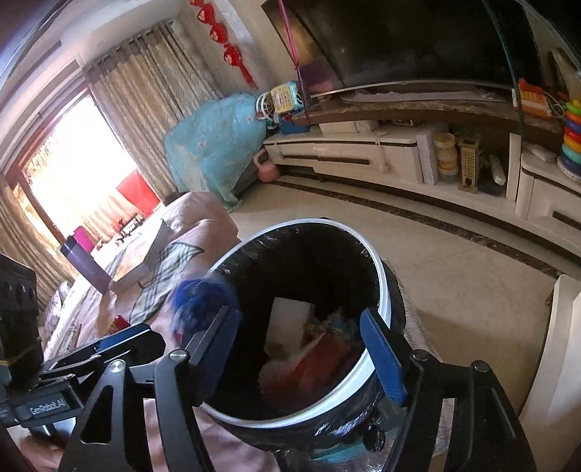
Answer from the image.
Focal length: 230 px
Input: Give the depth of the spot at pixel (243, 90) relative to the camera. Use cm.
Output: Estimated at 170.7 cm.
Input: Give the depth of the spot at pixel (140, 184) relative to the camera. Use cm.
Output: Estimated at 296.3 cm.
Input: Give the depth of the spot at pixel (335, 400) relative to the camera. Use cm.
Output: Estimated at 10.3 cm.
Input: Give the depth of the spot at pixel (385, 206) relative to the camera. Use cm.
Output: Estimated at 96.1 cm.
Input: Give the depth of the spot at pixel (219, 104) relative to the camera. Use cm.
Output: Estimated at 161.7 cm.
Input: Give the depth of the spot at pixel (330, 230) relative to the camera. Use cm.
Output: Estimated at 20.9 cm.
